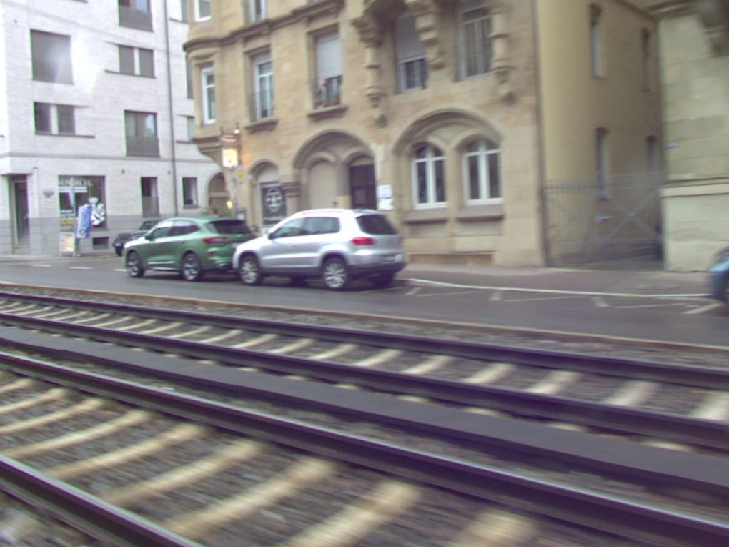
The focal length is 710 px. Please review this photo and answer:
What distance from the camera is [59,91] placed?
35701 mm

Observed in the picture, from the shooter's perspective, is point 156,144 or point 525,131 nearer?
point 525,131

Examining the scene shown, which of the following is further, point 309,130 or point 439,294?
point 309,130

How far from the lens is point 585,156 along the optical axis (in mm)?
18947

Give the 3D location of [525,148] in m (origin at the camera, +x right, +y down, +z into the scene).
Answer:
(3.81, -2.88, 16.81)

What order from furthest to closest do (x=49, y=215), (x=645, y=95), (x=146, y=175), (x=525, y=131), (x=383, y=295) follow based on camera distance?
(x=146, y=175)
(x=49, y=215)
(x=645, y=95)
(x=525, y=131)
(x=383, y=295)

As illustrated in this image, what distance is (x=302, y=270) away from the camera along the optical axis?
1538 cm

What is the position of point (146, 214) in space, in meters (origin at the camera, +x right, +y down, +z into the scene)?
(-12.35, -3.28, 39.89)

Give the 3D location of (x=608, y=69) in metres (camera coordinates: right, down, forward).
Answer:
(7.00, -5.69, 20.34)

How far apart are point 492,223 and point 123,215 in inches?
1049

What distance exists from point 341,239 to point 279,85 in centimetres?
895

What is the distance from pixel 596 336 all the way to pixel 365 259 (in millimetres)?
6735

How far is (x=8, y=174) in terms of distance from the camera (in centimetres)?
3388

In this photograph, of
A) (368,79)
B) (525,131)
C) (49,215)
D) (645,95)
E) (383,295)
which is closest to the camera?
(383,295)

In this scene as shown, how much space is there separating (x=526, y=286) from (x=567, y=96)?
597 cm

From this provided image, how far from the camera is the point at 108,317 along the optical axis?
11668 millimetres

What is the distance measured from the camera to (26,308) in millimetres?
13518

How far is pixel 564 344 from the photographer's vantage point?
7392 mm

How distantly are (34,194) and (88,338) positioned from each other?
29.0 m

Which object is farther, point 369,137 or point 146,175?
point 146,175

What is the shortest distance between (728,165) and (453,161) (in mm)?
6494

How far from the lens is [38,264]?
1286 inches

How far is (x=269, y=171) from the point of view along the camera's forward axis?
23.0 meters
